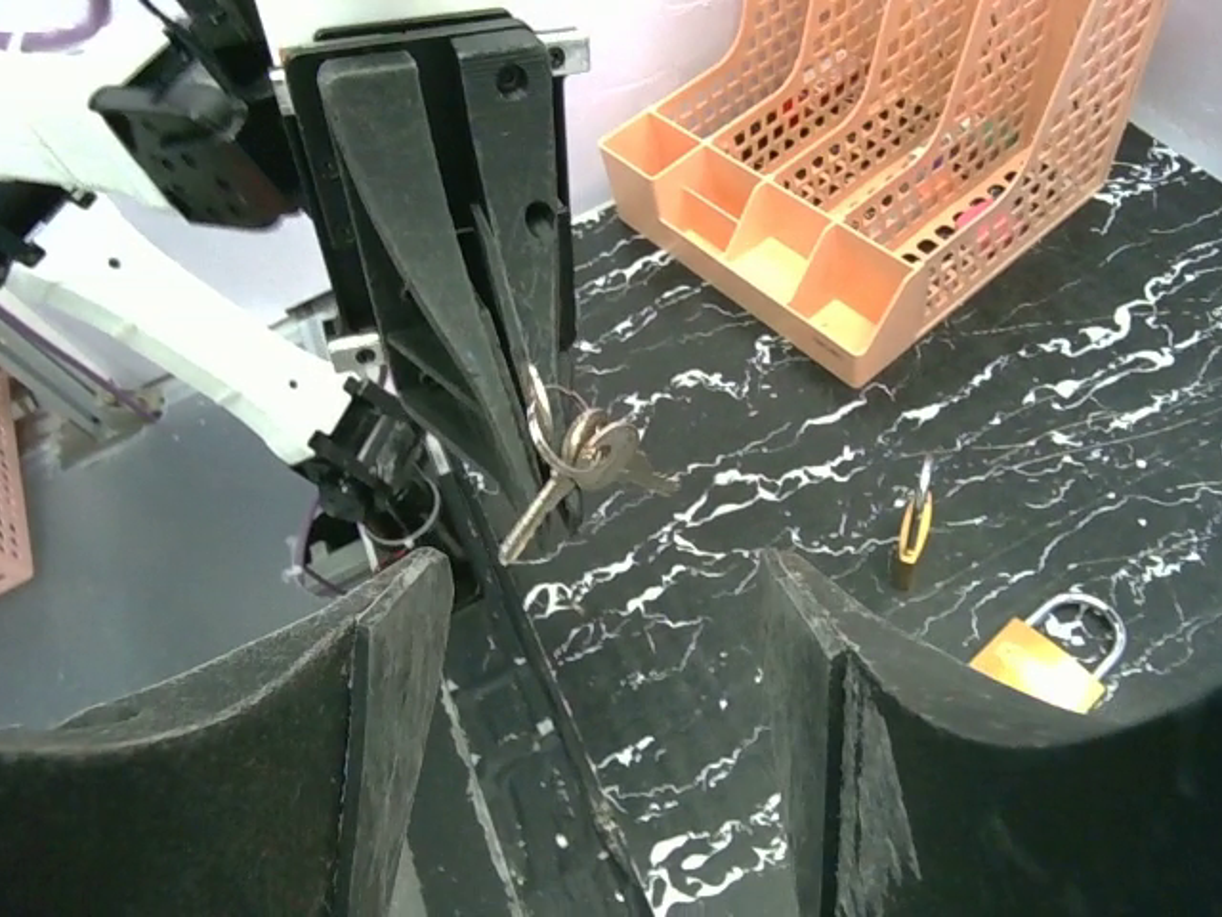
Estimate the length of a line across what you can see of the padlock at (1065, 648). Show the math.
Real span ≈ 6.6 cm
Opposite edges: (1011, 621), (1108, 670)
Apparent span = √((1108 - 1011)² + (670 - 621)²) = 109 px
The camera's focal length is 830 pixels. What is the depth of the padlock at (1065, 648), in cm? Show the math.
Depth = focal length · real span / apparent span = 830 · 6.6 / 109 = 50.3 cm
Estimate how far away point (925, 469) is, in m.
0.607
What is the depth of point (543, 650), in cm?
60.5
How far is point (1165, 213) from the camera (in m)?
0.714
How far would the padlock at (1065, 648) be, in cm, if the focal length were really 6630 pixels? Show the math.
Depth = focal length · real span / apparent span = 6630 · 6.6 / 109 = 401.4 cm
